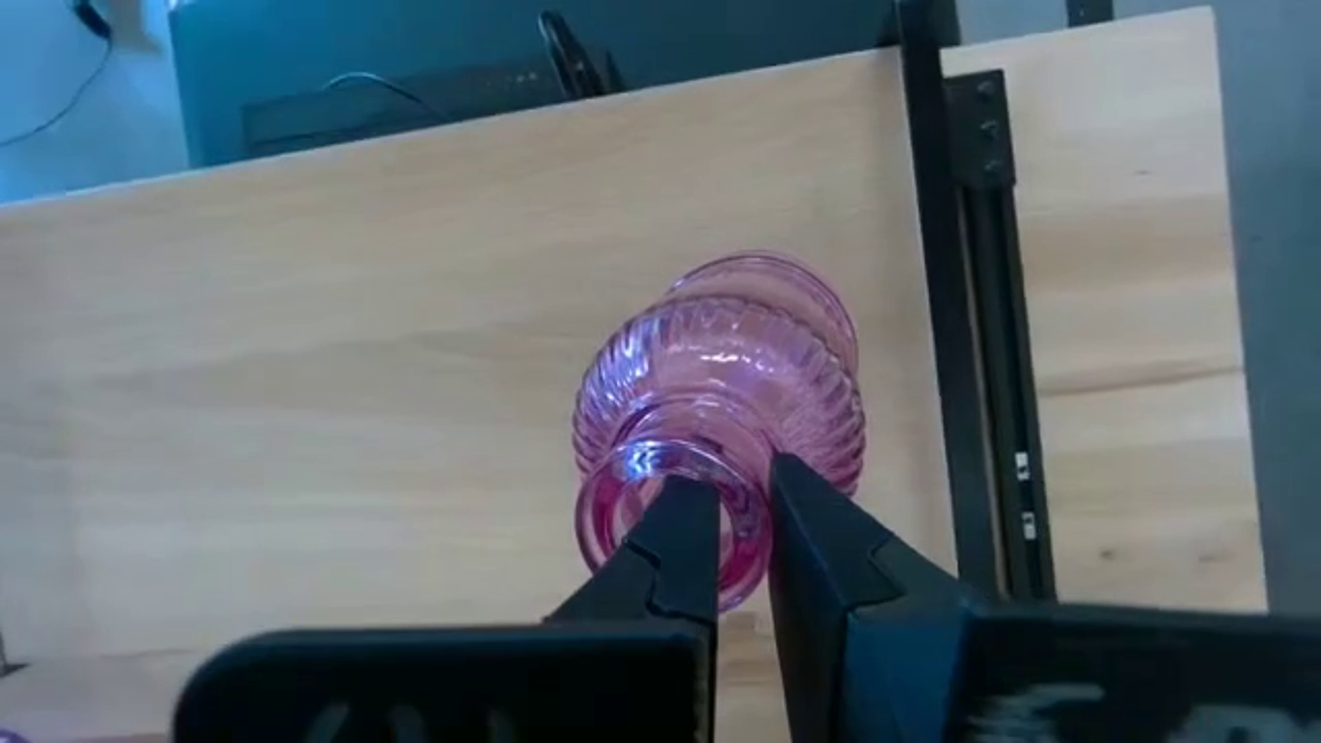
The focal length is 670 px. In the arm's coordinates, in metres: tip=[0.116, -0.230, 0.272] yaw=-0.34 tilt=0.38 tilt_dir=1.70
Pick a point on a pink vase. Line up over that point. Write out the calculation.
Pink vase: pixel (723, 403)
Going straight down, the gripper lands at: (772, 415)
Offset right in the image ≈ -0.004 m
Offset up in the image ≈ 0.014 m
Image right, in the arm's axes = (cos(yaw), sin(yaw)) = (cos(-0.34), sin(-0.34)) = (0.943, -0.333)
Image up, in the arm's axes = (-sin(yaw), cos(yaw)) = (0.333, 0.943)
Move = offset right × image right + offset up × image up = -0.004 × (0.943, -0.333) + 0.014 × (0.333, 0.943) = (0.001, 0.015) m
Goal = tip + move = (0.116, -0.230) + (0.001, 0.015) = (0.117, -0.215) m
Distance to move = √(0.001² + 0.015²) = 0.015 m
Lined up already (within 0.02 m)? 0.015 < 0.02, so yes
